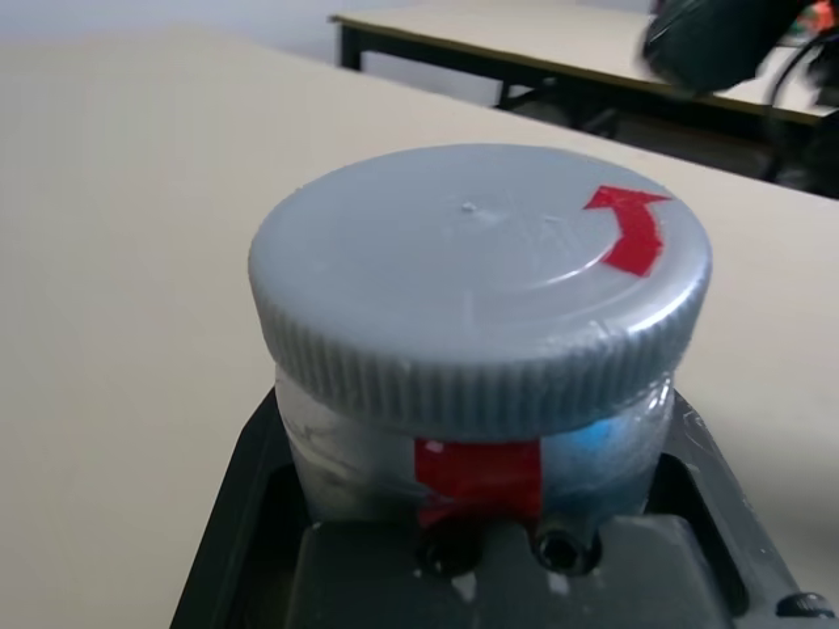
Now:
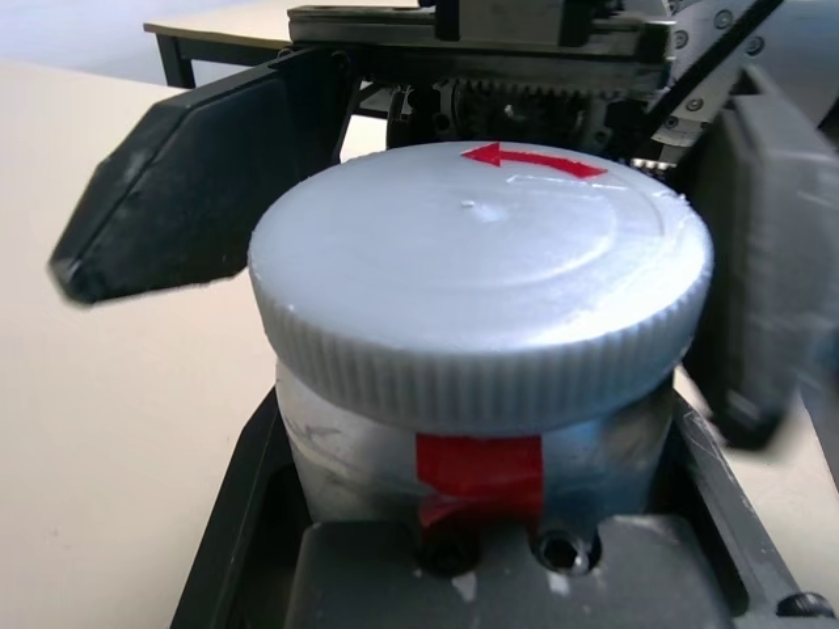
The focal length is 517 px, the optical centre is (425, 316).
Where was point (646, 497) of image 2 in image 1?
on the gripper
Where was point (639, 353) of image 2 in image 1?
on the gripper
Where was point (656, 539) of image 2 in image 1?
on the gripper
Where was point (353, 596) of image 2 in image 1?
on the gripper
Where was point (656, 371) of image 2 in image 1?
on the gripper
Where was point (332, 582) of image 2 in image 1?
on the gripper
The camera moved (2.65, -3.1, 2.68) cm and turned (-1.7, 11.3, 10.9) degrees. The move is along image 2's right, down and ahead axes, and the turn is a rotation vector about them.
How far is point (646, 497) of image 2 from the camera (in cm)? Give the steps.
Same point in image 1: it moves with the camera, so can't triangulate
Depth by eye ≈ 7.7 cm
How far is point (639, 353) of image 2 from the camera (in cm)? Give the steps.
Same point in image 1: it moves with the camera, so can't triangulate
Depth by eye ≈ 5.6 cm
